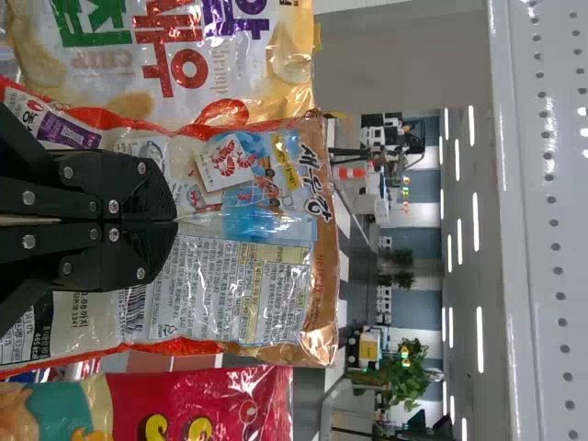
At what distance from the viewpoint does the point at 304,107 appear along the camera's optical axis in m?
0.328

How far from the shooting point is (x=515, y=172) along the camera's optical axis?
24.4cm

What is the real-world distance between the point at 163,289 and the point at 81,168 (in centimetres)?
6.5

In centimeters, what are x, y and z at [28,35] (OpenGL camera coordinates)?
(-19.3, 13.1, -25.7)

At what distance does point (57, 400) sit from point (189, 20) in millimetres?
284

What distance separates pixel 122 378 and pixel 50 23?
0.258m

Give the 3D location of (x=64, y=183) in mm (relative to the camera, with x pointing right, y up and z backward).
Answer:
(-74, 11, -114)

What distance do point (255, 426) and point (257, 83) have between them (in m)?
0.267

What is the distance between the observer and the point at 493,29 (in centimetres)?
27.7

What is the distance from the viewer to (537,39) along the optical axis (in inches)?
10.61

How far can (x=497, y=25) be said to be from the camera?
277mm

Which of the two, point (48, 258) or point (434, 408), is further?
point (434, 408)

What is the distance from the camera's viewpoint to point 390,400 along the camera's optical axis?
6489mm

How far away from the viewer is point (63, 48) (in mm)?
262

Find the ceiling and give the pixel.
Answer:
(464, 286)

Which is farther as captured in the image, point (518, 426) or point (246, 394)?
point (246, 394)

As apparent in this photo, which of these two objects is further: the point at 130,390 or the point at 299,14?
the point at 299,14

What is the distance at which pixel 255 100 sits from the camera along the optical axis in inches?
12.16
